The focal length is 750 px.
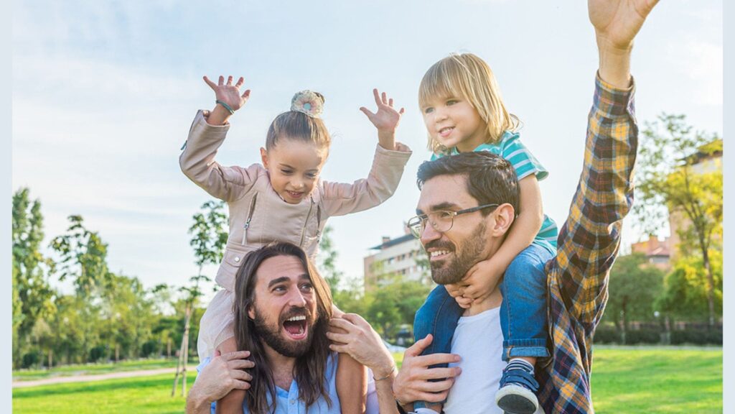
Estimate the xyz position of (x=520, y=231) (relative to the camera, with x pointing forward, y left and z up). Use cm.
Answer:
(262, -54, -9)

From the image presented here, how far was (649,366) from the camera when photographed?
19.0 meters

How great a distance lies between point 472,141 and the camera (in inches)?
126

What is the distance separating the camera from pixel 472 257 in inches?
100

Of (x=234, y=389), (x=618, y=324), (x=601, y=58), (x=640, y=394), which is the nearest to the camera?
(x=601, y=58)

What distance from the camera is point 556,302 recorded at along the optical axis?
7.85 ft

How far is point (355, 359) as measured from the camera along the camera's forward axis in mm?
3098

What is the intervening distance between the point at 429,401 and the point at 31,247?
3767 cm

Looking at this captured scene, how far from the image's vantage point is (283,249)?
130 inches

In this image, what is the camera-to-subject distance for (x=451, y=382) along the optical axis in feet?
8.27

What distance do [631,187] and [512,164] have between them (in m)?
0.68

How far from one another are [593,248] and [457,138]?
1.06 metres

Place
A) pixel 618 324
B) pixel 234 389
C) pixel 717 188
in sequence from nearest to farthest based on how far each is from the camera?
pixel 234 389 < pixel 717 188 < pixel 618 324

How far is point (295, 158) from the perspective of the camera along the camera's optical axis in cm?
358

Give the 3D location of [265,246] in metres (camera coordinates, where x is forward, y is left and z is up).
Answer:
(3.32, 0.45, -0.18)

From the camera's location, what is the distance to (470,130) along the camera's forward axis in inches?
125

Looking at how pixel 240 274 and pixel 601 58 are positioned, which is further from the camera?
pixel 240 274

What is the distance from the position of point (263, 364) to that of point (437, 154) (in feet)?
3.91

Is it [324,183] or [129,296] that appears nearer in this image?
[324,183]

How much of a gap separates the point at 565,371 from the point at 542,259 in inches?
16.1

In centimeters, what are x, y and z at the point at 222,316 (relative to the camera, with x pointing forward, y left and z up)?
(356, 69, -52)

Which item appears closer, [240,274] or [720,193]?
[240,274]

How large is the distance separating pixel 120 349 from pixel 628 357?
26.4 metres
